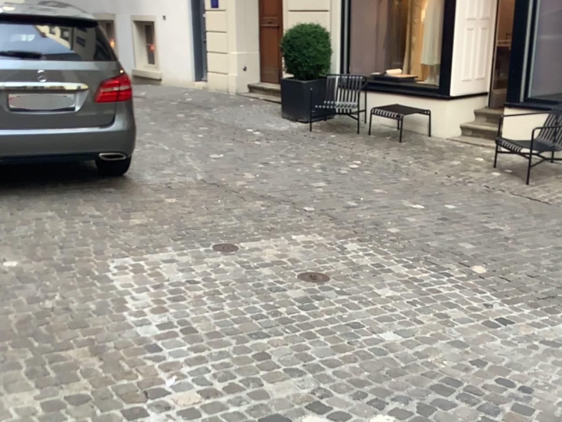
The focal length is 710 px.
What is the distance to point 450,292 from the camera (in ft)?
14.5

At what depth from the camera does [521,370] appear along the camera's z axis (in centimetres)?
335

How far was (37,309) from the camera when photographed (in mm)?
3615

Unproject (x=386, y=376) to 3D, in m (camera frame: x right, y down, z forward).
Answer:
(0.48, 0.75, 3.16)

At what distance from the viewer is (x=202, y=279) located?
13.9ft

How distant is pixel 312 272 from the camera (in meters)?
4.53

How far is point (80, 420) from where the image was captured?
8.49 ft

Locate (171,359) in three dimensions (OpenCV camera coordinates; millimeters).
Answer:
(-490, 669, 3165)

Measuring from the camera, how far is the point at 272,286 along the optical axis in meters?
4.23

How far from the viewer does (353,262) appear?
4.82 m

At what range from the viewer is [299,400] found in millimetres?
2871
